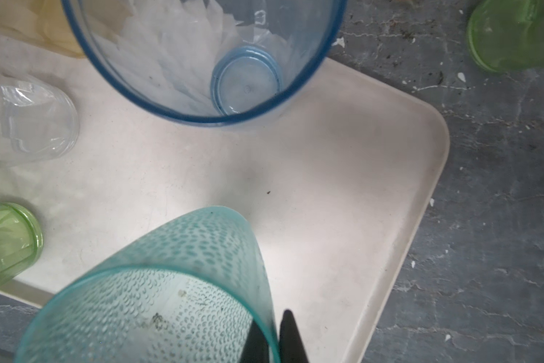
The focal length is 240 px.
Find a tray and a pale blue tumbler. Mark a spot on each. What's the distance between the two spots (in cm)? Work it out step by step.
Tray: pixel (328, 178), depth ≈ 21.7 cm
Pale blue tumbler: pixel (229, 72), depth ≈ 20.4 cm
Difference in the image plane ≈ 11.8 cm
Depth difference = 21.7 − 20.4 = 1.3 cm
Total distance = √(difference in the image plane² + depth difference²) = √(11.8² + 1.3²) = 11.9 cm
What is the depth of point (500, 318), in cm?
23.8
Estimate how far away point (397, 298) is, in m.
0.233
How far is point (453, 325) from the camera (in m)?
0.237
